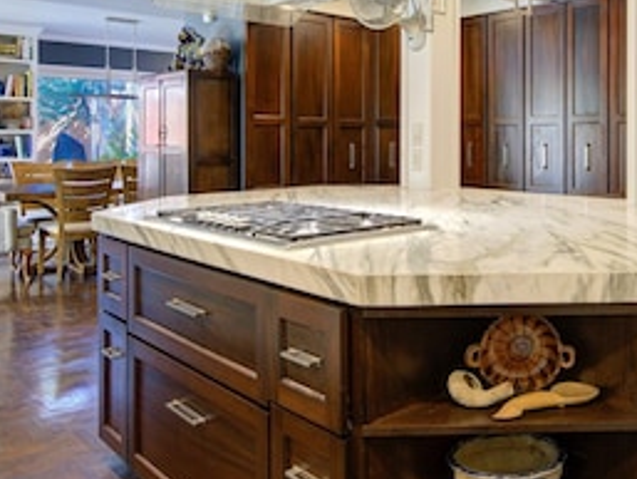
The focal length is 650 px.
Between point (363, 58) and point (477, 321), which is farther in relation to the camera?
point (363, 58)

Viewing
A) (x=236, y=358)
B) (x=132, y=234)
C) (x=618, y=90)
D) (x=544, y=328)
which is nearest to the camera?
(x=544, y=328)

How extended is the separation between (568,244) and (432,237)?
386 mm

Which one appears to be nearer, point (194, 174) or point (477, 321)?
point (477, 321)

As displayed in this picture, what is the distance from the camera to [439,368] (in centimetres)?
152

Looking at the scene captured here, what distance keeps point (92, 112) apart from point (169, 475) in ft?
22.3

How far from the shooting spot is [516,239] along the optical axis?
170 cm

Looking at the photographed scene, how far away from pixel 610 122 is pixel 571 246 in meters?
3.14

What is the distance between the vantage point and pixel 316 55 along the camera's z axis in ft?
16.4

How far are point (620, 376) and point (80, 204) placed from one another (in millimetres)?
5029

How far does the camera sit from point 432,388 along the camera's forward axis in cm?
151

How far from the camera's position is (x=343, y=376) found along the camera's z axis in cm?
140

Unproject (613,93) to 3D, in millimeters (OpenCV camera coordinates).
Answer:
(2093, -1025, 4174)

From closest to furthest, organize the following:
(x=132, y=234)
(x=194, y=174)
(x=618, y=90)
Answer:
(x=132, y=234)
(x=618, y=90)
(x=194, y=174)

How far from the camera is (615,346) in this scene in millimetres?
1404

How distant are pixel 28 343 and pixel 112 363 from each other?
6.78ft

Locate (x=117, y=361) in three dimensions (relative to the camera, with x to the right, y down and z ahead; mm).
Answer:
(-657, 398, 2529)

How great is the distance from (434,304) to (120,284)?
143 cm

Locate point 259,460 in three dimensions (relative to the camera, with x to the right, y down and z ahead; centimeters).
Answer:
(-12, 52, 174)

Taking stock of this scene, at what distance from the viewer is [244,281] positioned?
172 cm

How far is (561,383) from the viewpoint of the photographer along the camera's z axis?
1472mm

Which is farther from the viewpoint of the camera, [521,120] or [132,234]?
[521,120]

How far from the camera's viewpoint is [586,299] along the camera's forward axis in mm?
1279
